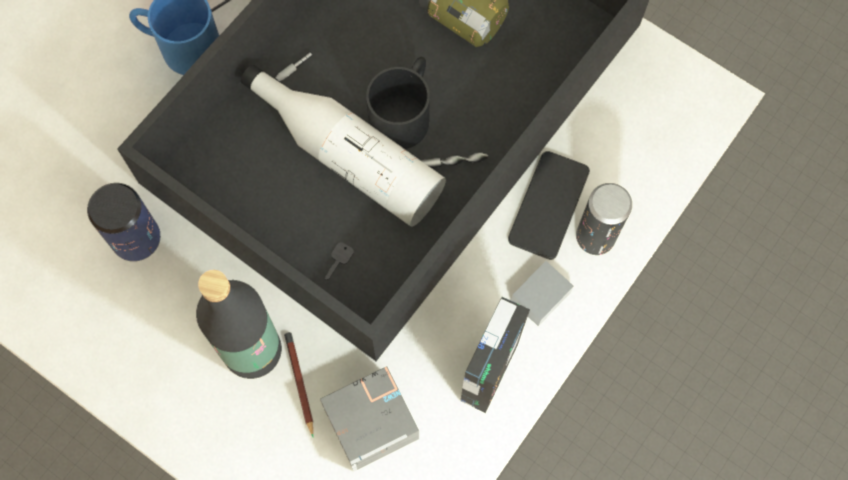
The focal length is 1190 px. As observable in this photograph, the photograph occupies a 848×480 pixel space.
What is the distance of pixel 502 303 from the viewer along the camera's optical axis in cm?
134.5

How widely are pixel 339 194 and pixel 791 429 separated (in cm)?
103.0

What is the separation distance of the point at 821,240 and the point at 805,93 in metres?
0.304

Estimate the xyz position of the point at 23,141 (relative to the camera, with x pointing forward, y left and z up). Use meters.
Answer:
(1.601, 0.539, 0.132)

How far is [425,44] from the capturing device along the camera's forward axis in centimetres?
164.5

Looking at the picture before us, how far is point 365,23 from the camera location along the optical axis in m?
1.655

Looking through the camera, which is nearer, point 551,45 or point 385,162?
point 385,162

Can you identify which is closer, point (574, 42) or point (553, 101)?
point (553, 101)

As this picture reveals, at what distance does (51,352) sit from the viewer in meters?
1.511

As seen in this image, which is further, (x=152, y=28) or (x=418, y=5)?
(x=418, y=5)

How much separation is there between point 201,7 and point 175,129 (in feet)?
0.588

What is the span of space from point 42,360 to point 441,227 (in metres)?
0.536

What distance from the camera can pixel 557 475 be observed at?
82.83 inches

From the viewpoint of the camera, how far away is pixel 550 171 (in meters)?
1.581

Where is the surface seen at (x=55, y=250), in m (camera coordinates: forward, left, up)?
(1.553, 0.481, -0.014)

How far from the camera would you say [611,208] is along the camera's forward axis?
1.432m

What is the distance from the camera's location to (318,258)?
1.548m
